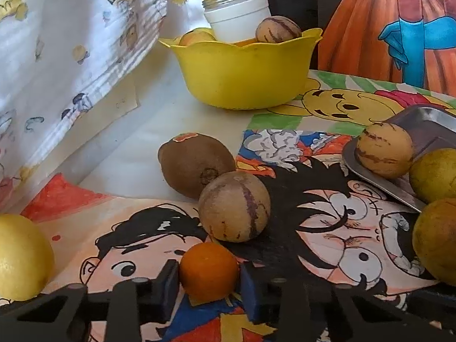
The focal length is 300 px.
Straight-line distance, the yellow bowl at (243, 74) to the small orange at (209, 271): 9.8 in.
The distance between the lens and the small orange is 5.5 in.
Between the striped round fruit and the yellow bowl, the one closer to the camera is the striped round fruit.
Between the lemon and the kiwi, the one that comes first in depth is the lemon.
Given the white jar and the painted panel, the farther one from the lens is the painted panel.
